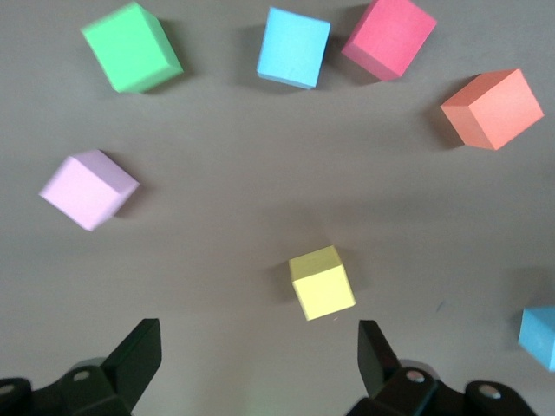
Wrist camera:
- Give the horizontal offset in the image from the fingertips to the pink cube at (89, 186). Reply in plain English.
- Roughly 19.7 centimetres left for the pink cube at (89, 186).
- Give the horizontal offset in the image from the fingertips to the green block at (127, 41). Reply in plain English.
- Roughly 13.7 centimetres left for the green block at (127, 41).
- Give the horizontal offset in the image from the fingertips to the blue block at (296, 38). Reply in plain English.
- Roughly 2.6 centimetres right for the blue block at (296, 38).
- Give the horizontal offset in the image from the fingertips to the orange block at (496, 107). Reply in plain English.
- Roughly 23.8 centimetres right for the orange block at (496, 107).
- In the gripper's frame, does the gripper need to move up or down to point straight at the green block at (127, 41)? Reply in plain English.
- To aim directly at the green block at (127, 41), the end effector must shift, in its own frame, up.
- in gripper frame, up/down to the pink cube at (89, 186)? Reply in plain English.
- A correction of 7.2 centimetres up.
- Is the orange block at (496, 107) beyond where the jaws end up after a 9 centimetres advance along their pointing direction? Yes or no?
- Yes
